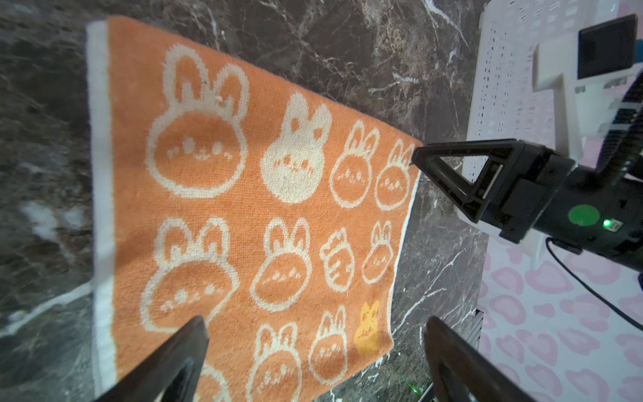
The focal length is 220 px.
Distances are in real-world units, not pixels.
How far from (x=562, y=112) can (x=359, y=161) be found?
0.148 meters

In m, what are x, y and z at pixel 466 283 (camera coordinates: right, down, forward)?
(0.320, 0.161, 0.471)

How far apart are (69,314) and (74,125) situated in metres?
0.080

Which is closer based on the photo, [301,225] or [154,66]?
[154,66]

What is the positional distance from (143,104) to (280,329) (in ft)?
0.525

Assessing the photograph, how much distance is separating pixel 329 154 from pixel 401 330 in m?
0.278

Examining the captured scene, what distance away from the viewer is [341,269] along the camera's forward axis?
0.675ft

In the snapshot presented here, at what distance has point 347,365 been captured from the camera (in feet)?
0.746

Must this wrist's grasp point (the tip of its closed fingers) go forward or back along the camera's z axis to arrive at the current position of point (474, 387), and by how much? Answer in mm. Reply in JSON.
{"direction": "back", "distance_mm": 29}

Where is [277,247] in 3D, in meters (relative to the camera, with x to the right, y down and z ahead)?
(-0.025, 0.031, 0.159)

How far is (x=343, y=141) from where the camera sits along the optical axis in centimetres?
18.1

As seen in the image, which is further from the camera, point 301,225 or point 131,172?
point 301,225

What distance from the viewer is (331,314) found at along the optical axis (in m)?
0.207

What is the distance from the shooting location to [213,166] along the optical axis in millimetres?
125

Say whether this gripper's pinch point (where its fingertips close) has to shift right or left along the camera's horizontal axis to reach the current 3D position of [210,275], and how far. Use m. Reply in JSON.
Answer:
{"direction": "left", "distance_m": 0.060}

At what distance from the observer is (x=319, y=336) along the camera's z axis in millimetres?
201

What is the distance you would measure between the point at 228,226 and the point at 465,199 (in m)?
0.195

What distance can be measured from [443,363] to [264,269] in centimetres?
11.0

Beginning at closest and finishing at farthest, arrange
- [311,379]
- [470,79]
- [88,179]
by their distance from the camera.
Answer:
[88,179] → [311,379] → [470,79]

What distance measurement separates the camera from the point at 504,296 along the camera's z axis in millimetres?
580

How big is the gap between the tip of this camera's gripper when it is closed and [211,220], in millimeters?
78

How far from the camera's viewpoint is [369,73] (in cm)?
19.4

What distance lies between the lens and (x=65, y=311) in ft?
0.337

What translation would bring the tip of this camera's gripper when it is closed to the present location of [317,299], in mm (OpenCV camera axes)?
(4, 28, 99)

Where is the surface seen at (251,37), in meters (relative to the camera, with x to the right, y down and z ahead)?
(-0.036, -0.089, 0.131)

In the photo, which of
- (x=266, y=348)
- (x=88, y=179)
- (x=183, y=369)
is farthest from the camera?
(x=266, y=348)

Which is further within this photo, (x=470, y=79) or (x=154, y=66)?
(x=470, y=79)
